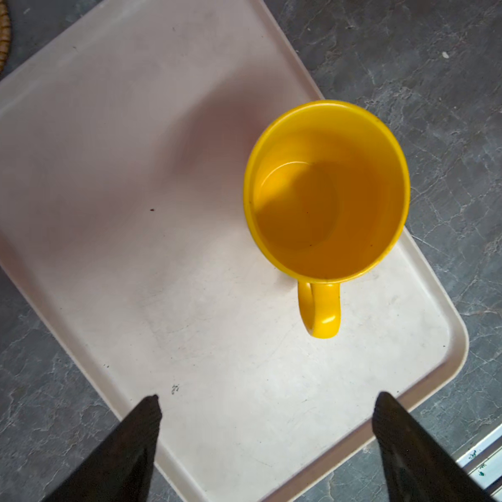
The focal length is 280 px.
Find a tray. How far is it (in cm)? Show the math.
Pixel: (90, 166)
Edges: (58, 37), (365, 442)
Span in pixels = √((365 - 58)² + (442 - 37)²) = 508 px
Physical span ≈ 38.6 cm
Distance = focal length · physical span / span in pixels = 280 · 38.6 / 508 = 21.3 cm
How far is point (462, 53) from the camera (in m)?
0.23
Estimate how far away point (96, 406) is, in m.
0.24
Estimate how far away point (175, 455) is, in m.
0.24
